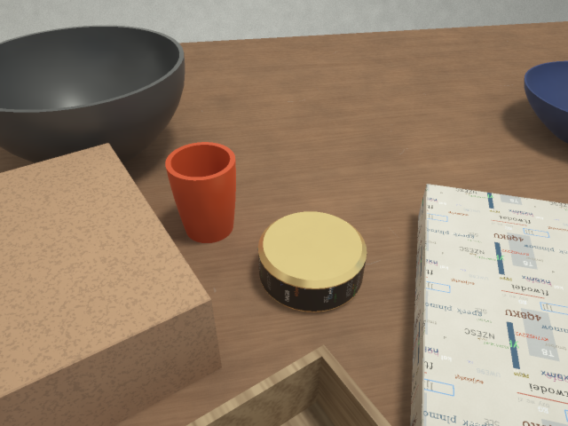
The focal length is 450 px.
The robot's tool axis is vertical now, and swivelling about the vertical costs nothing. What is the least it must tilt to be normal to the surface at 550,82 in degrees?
52
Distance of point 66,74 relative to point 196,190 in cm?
30
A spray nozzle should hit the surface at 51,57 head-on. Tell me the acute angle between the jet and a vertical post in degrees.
77
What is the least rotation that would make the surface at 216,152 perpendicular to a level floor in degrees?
2
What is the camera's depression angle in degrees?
40
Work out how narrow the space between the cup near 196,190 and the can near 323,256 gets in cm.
4
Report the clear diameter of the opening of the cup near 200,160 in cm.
5
